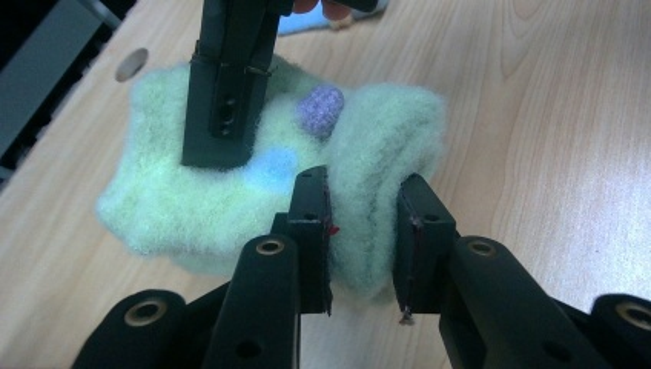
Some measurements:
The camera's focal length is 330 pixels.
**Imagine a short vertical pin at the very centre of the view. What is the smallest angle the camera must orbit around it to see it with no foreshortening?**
56°.

